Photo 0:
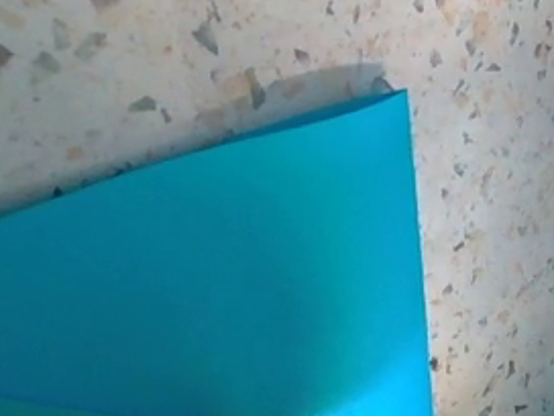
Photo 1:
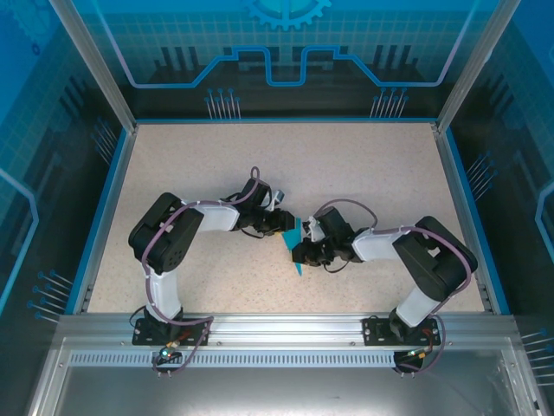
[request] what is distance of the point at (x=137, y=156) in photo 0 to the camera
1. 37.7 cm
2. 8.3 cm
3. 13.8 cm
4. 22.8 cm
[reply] 2
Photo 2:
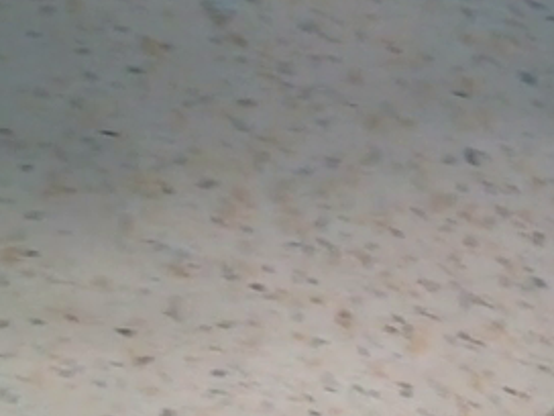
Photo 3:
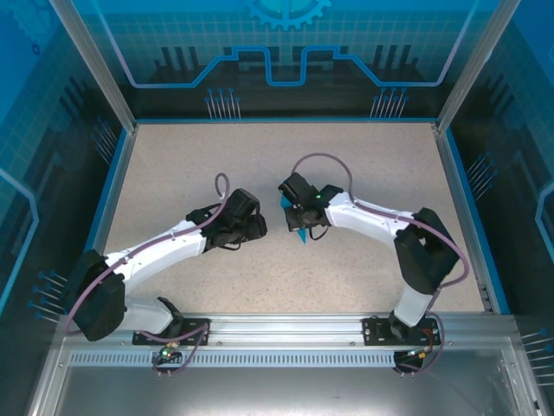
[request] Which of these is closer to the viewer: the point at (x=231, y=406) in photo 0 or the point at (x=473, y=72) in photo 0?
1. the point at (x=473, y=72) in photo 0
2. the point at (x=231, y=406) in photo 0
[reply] 2
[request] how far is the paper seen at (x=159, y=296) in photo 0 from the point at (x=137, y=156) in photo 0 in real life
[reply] 1.5 cm
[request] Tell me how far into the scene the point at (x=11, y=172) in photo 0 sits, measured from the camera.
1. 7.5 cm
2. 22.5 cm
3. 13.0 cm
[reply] 1
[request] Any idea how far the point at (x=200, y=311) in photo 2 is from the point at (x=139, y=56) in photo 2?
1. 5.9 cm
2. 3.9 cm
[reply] 1
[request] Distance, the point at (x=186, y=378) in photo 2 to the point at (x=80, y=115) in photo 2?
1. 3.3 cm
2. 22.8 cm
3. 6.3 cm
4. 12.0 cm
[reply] 3
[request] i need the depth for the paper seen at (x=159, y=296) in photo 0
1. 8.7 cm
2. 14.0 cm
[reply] 1
